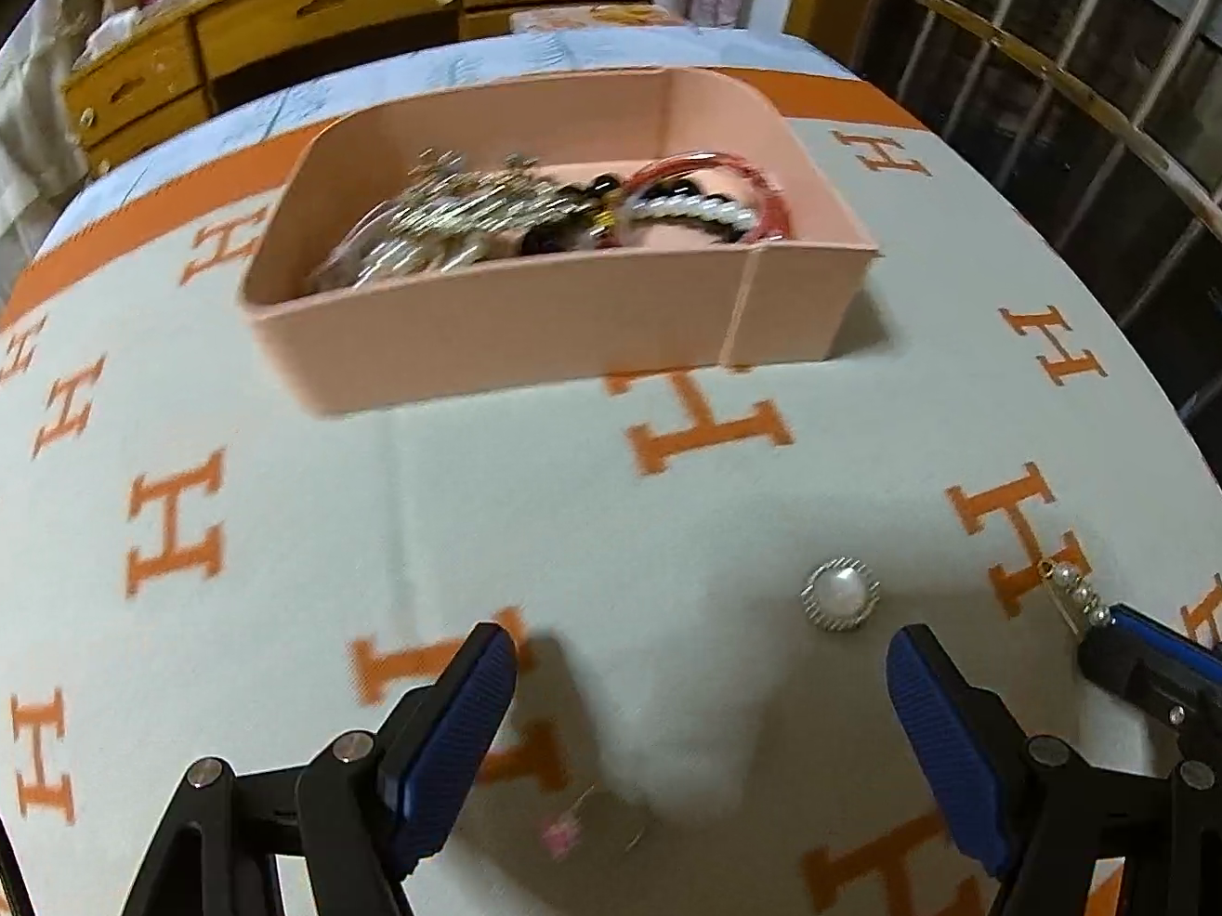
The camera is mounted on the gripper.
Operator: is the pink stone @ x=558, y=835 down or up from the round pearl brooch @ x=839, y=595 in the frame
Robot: down
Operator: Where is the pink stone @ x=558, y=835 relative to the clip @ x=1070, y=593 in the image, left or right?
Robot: left
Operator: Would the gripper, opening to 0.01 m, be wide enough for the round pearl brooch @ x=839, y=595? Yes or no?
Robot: No
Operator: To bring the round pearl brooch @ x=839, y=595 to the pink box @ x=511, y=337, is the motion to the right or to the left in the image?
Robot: left
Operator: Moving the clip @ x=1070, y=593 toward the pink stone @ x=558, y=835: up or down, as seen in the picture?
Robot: down
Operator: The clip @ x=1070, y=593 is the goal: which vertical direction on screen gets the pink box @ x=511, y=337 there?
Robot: down
